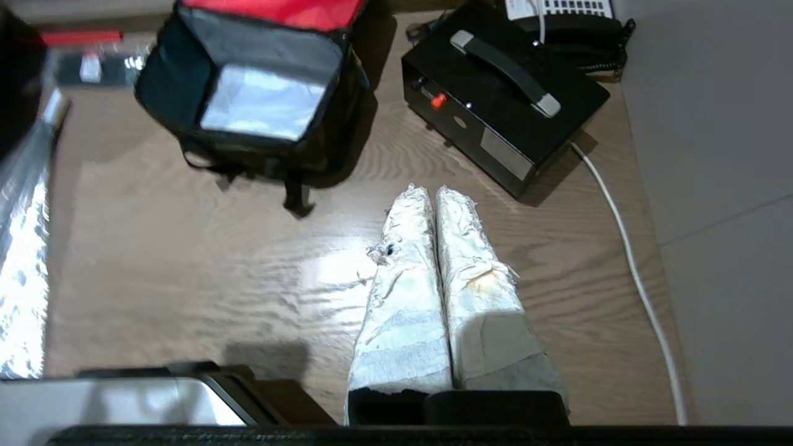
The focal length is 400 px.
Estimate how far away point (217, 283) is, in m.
0.699
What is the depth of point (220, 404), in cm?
39.7
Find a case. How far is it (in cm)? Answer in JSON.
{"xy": [471, 92], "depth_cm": 60.8}
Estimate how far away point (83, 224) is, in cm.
73.9
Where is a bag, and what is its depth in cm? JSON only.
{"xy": [248, 151], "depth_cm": 61.9}
